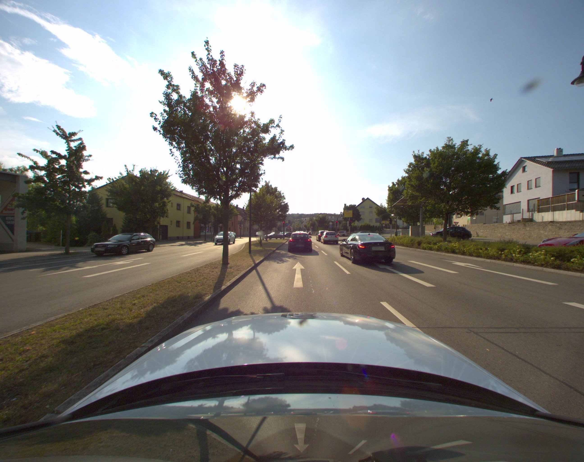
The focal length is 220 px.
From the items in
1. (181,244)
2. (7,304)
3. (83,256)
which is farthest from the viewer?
(181,244)

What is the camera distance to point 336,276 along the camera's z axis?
7264 millimetres

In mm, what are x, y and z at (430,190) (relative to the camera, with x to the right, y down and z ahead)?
(9945, -2836, 16161)

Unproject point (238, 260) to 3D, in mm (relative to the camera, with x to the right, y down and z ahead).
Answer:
(-2606, 1382, 9917)

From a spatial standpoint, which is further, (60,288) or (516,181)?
(516,181)

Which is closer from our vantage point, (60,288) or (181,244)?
(60,288)

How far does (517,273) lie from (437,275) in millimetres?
2844

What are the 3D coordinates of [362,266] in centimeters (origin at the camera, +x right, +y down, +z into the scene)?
(278, 153, 911)

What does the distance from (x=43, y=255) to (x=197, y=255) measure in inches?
383

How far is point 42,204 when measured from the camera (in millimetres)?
13230

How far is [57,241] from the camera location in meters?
20.6

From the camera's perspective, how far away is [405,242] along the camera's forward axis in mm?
18159

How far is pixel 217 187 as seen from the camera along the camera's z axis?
7.75 meters

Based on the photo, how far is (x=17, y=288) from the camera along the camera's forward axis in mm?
5955

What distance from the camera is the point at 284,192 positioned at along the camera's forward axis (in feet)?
103

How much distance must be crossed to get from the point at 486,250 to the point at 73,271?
18.6 metres

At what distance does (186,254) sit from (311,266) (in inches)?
367

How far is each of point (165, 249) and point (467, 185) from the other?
75.6 feet

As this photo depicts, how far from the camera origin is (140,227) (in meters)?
27.2

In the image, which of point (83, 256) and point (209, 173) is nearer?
point (209, 173)

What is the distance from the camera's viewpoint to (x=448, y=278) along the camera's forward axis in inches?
265

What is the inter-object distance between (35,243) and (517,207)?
2420 inches

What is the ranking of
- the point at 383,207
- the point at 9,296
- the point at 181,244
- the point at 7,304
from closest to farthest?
the point at 7,304, the point at 9,296, the point at 181,244, the point at 383,207
